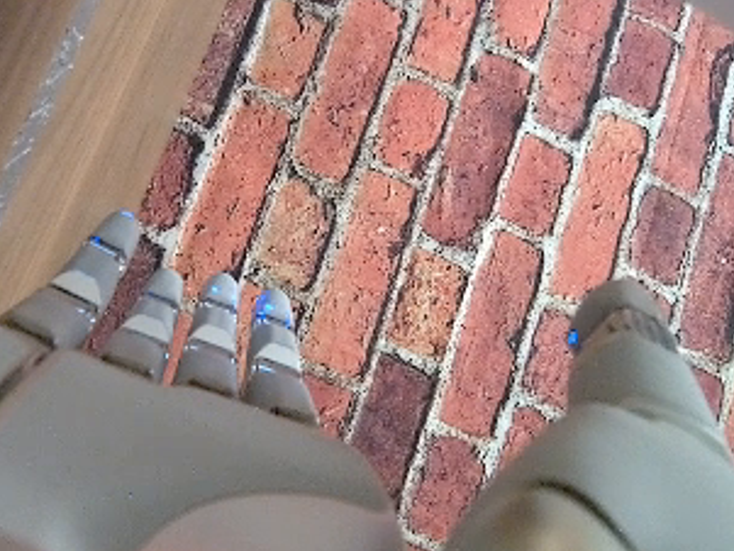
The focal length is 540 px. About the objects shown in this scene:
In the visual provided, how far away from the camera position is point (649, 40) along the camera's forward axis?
0.619 m

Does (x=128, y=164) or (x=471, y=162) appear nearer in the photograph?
(x=128, y=164)

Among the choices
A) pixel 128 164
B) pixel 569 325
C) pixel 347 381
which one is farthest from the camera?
pixel 569 325

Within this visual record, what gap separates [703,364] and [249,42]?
52.2cm

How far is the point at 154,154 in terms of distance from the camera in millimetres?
439

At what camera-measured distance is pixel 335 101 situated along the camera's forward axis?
518mm

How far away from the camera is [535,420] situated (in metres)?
0.547

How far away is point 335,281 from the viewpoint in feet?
1.651

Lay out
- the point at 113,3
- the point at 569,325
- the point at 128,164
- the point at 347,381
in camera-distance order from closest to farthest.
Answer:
the point at 113,3
the point at 128,164
the point at 347,381
the point at 569,325

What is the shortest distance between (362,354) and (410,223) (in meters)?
0.124

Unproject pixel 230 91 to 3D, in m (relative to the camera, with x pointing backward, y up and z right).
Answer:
(-0.490, 0.160, -0.130)

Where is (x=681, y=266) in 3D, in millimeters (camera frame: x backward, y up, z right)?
(-606, 9, 298)

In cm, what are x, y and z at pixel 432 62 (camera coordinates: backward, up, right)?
(-55.0, 19.4, 5.9)

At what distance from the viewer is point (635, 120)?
0.606m

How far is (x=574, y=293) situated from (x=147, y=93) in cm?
42.6

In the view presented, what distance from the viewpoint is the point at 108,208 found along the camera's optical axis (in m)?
0.366

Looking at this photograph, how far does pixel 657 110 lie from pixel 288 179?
38.2 cm

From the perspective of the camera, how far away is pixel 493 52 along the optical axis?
1.873 ft

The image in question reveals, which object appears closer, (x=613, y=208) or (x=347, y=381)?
(x=347, y=381)

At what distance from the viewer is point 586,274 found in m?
0.575

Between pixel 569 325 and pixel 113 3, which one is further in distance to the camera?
pixel 569 325

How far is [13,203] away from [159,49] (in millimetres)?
168

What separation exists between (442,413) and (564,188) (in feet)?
0.775
